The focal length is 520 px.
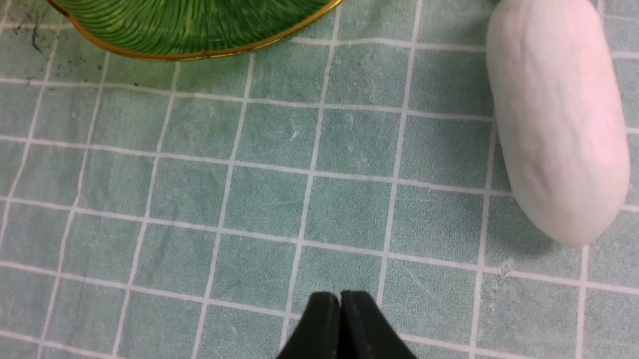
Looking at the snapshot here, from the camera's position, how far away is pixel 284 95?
1.027 ft

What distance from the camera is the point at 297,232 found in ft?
0.954

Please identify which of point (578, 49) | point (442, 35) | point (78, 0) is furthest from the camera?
point (78, 0)

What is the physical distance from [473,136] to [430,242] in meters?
0.063

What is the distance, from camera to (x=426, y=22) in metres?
0.305

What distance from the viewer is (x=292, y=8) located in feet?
1.045

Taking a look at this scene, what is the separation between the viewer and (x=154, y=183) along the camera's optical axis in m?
0.317

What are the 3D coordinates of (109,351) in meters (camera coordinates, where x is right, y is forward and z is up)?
(-0.122, 0.298, -0.100)

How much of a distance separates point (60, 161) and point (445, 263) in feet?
0.812

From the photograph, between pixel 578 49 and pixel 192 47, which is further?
pixel 192 47

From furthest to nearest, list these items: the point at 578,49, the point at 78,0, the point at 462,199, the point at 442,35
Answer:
the point at 78,0 → the point at 442,35 → the point at 462,199 → the point at 578,49

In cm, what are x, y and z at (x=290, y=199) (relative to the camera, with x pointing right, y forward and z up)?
(-1.7, 29.6, -1.2)

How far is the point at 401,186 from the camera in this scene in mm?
283

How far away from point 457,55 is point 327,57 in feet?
0.248

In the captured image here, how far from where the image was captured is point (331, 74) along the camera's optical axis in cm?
30.9

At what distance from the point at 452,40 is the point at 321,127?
0.090m

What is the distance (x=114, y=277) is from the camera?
30.8 centimetres

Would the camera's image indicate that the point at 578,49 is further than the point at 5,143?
No

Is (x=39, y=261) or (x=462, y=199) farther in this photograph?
(x=39, y=261)

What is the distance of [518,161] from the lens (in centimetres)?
23.8

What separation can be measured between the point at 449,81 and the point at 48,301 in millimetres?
271

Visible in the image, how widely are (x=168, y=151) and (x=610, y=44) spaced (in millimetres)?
258

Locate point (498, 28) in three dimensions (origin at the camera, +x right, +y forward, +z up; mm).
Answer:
(86, 253, 73)
